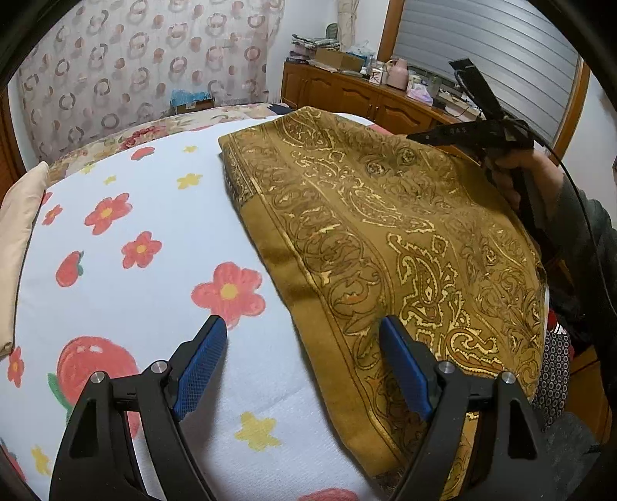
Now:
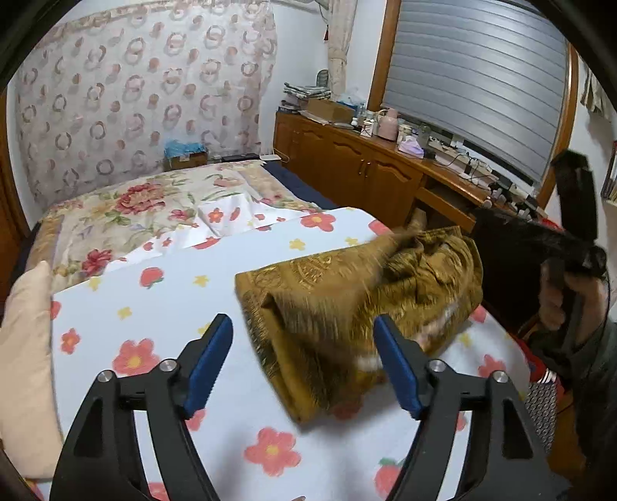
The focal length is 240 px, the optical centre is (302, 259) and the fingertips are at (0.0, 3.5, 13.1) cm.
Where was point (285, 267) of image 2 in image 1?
[269, 127]
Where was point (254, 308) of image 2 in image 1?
[232, 158]
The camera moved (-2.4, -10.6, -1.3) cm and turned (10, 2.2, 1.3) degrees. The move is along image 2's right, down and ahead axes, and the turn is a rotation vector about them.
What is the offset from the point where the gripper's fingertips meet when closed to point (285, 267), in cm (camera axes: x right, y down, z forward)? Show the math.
Match in image 1: (269, 127)
Lens distortion: too large to triangulate
Depth ~ 25.4 cm
Right of the camera = (x - centre x) * depth / focal length = (285 - 302) * 25.4 / 240 = -1.8 cm
Down from the camera = (y - centre y) * depth / focal length = (267 - 259) * 25.4 / 240 = 0.8 cm
Offset = (right, down, depth) - fingertips = (-1.8, 0.8, 25.4) - (0.0, 3.5, 13.1) = (-1.8, -2.7, 12.3) cm
Between the fingers? no
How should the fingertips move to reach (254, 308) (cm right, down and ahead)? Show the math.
Match in image 1: (232, 158)
Lens distortion: too large to triangulate
Depth ~ 21.6 cm
Right of the camera ~ -4.5 cm
Down from the camera ~ 4.5 cm
Offset = (right, down, depth) - fingertips = (-4.5, 4.5, 21.6) - (0.0, 3.5, 13.1) = (-4.5, 1.0, 8.5) cm
Between the fingers? no
